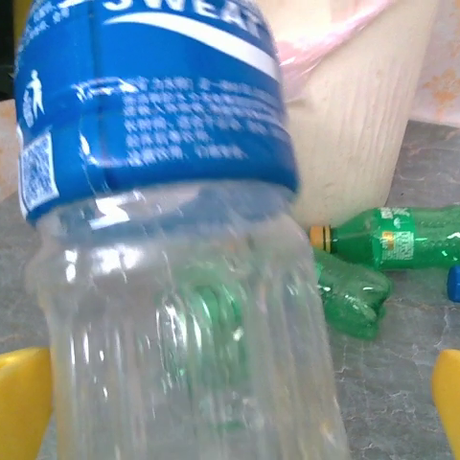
Operator: Suppose a radar at the camera lens pinged once. Would the echo off the blue label at <141, 93> arrive after the echo off the bottle at <384, 239>?
Robot: No
Operator: Looking at a see-through print of this image from behind, is the blue label at <141, 93> to the right or left of the bottle at <384, 239>?
Robot: Right
Operator: A robot computes the horizontal offset from the bottle at <384, 239> to the blue label at <141, 93> in image pixels, with x increasing rightward. Is that offset positive or negative?
Robot: Negative
Operator: Cropping in from just one edge, from which edge, top or bottom, would the bottle at <384, 239> survive longer than the blue label at <141, 93>?
Robot: Top
Operator: Is the sign of range_to(the blue label at <141, 93>) minus range_to(the bottle at <384, 239>) negative or positive?
Robot: Negative
